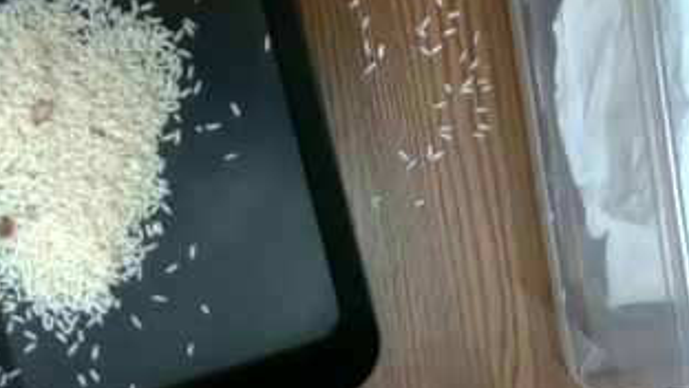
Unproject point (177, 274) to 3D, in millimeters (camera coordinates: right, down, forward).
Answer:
(-76, 37, 326)

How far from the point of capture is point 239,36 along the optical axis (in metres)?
0.311

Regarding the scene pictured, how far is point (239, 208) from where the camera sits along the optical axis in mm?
326

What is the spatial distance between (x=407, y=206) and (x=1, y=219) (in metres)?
0.183

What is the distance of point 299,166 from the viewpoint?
0.329 m

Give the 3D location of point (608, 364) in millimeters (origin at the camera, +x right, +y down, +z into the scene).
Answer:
(134, 87, 377)

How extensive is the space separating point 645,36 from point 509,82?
0.312 ft

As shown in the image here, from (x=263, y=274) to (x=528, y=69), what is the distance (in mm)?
157

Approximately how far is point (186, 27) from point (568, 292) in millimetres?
225

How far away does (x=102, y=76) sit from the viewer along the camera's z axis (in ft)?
0.985

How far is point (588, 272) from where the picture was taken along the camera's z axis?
362 millimetres

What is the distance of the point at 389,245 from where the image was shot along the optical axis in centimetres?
34.6

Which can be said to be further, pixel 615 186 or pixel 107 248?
pixel 615 186

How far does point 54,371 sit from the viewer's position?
0.322m

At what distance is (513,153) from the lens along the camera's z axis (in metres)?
0.351

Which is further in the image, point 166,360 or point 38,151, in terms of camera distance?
point 166,360
